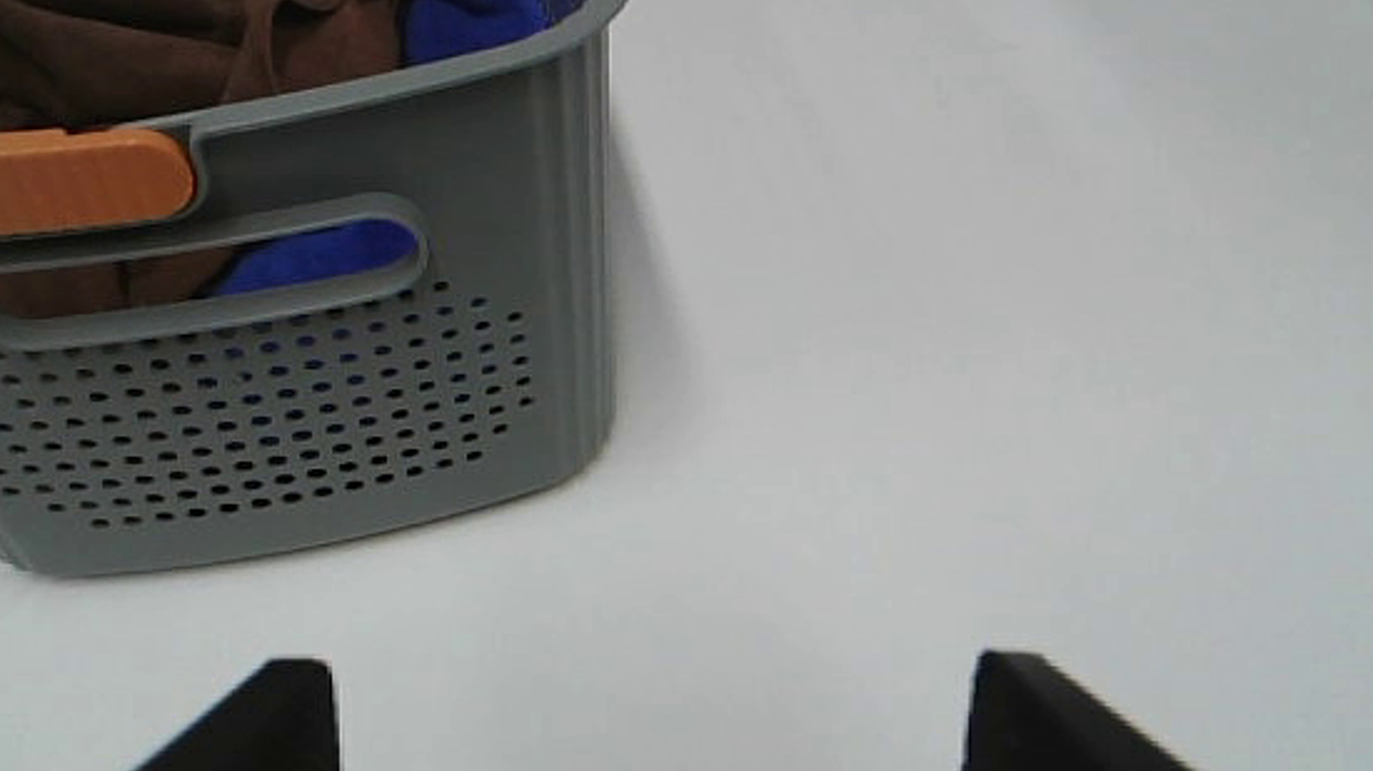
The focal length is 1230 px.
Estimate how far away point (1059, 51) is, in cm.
64.6
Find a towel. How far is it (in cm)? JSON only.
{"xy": [128, 1], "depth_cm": 44.7}
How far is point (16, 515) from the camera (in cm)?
40.1
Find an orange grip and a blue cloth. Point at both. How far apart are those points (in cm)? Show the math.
Orange grip: at (16, 188), depth ≈ 28.9 cm
Blue cloth: at (480, 11), depth ≈ 57.7 cm
Gap in the image plane ≈ 15.3 cm
Depth gap = 57.7 − 28.9 = 28.8 cm
Distance = √(gap in the image plane² + depth gap²) = √(15.3² + 28.8²) = 32.6 cm
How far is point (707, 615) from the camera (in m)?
0.423
